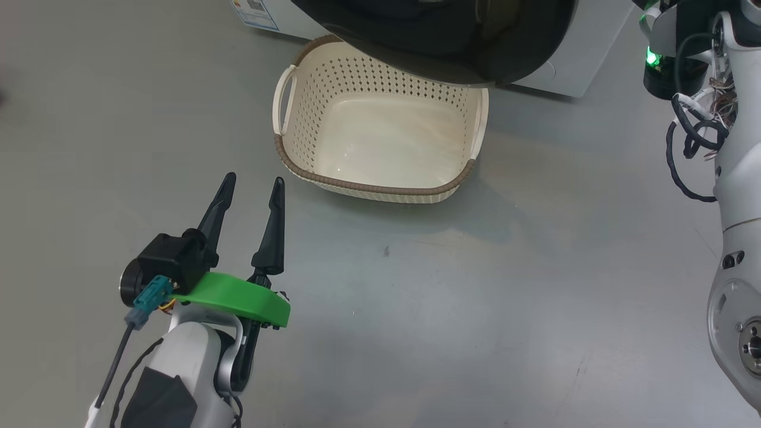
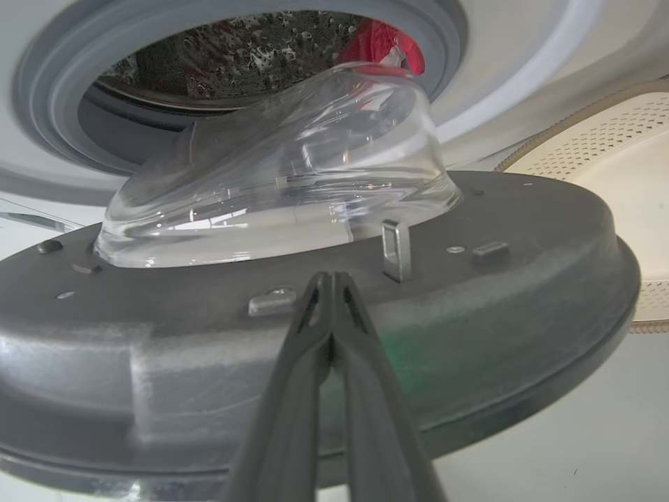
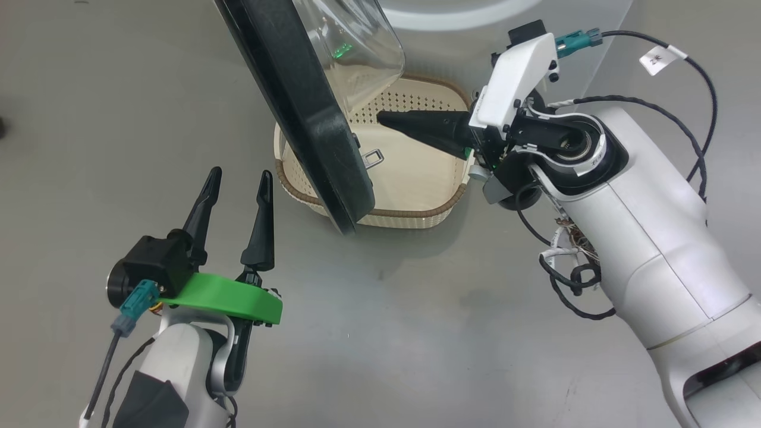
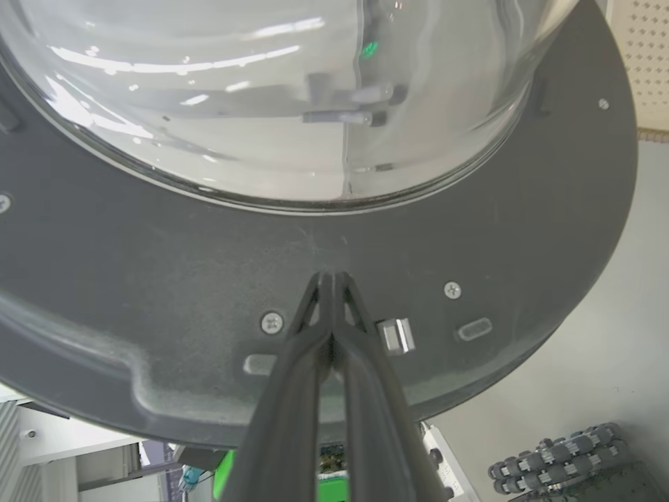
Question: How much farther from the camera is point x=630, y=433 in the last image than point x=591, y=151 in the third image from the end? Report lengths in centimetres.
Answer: 7.9 centimeters

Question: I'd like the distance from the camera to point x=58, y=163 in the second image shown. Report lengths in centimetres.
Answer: approx. 27.9 centimeters

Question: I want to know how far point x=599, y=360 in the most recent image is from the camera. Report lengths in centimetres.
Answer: approx. 49.5 centimeters

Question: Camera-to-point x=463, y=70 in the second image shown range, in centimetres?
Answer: approx. 25.7 centimeters

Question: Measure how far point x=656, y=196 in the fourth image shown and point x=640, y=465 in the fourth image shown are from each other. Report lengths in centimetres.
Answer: approx. 33.5 centimeters

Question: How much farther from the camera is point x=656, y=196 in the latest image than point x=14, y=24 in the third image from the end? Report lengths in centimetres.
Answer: 28.7 centimeters

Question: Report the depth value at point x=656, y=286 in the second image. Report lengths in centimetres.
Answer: approx. 40.4 centimeters

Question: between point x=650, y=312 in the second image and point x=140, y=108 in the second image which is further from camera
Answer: point x=650, y=312 in the second image

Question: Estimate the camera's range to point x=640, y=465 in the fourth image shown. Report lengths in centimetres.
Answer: approx. 41.0 centimeters

